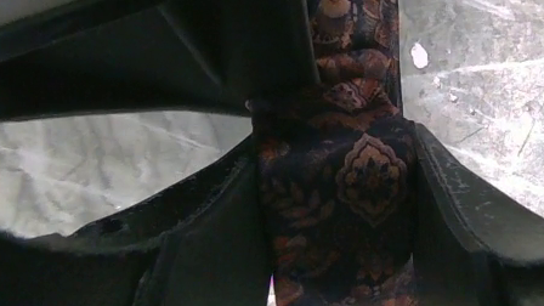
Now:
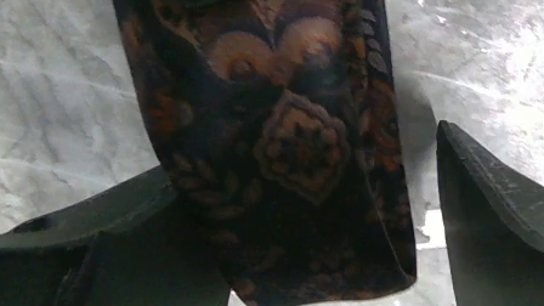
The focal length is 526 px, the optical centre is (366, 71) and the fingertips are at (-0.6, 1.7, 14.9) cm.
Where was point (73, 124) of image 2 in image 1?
[125, 157]
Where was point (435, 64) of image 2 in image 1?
[443, 135]
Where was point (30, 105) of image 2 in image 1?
[90, 137]
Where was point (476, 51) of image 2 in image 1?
[480, 126]
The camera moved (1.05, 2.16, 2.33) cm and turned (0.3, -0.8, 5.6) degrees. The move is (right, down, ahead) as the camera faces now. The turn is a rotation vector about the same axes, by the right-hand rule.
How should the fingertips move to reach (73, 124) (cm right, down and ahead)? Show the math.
Match in image 1: (125, 157)
Lens distortion: small
With the camera's turn undone = (125, 157) rotated by (-0.3, 0.8, -5.6) degrees = (143, 182)
Parallax in x = 143 − 73 = 70 px
Pixels from centre = 143 − 366 = -223 px
Depth = (focal length × move right − pixels from centre × move ahead) / parallax = (526 × 1.05 − (-223) × 2.33) / 70 = (552.3 − (-519.59)) / 70 = 1071.89 / 70 = 15.3 cm
Right of the camera = (x − centre x) × depth / focal length = (73 − 366) × 15.3 / 526 = -8.5 cm
Down from the camera = (y − centre y) × depth / focal length = (124 − 71) × 15.3 / 526 = 1.5 cm
From the fingertips = (right, down, depth) − fingertips = (-8.5, 1.5, 15.3) − (-0.6, 1.7, 14.9) = (-7.9, -0.2, 0.4) cm
Between the fingers? no
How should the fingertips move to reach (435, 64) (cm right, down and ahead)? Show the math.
Match in image 1: (443, 135)
Lens distortion: small
With the camera's turn undone = (443, 135) rotated by (-0.3, 0.8, -5.6) degrees = (457, 130)
Parallax in y = 130 − 64 = 66 px
Pixels from centre = 130 − 71 = 59 px
Depth = (focal length × move down − pixels from centre × move ahead) / parallax = (526 × 2.16 − 59 × 2.33) / 66 = (1136.16 − 137.47) / 66 = 998.69 / 66 = 15.1 cm
Right of the camera = (x − centre x) × depth / focal length = (435 − 366) × 15.1 / 526 = 2.0 cm
Down from the camera = (y − centre y) × depth / focal length = (64 − 71) × 15.1 / 526 = -0.2 cm
From the fingertips = (right, down, depth) − fingertips = (2.0, -0.2, 15.1) − (-0.6, 1.7, 14.9) = (2.6, -1.9, 0.2) cm
Between the fingers? no
